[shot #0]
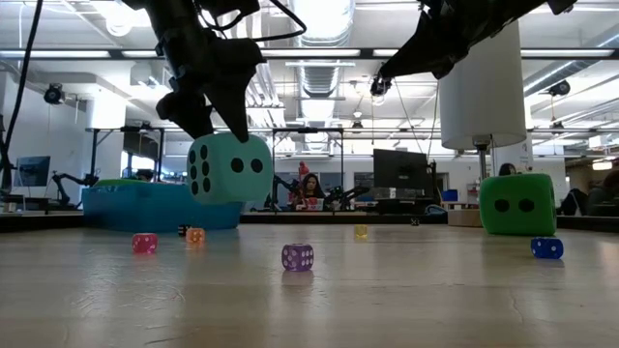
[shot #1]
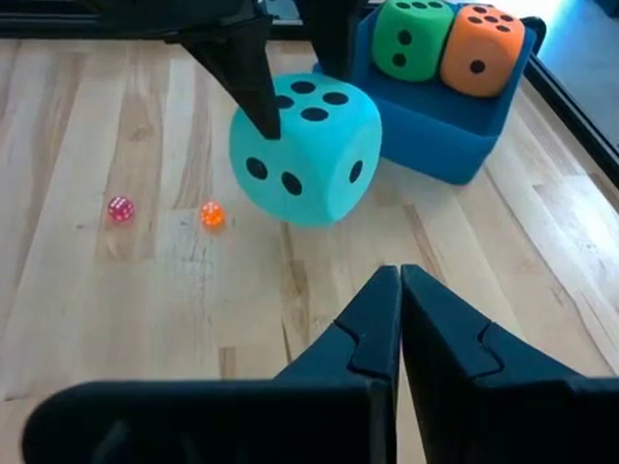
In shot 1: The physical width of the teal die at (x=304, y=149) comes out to 10.2 cm.
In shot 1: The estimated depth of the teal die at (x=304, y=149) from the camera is 26.9 cm.
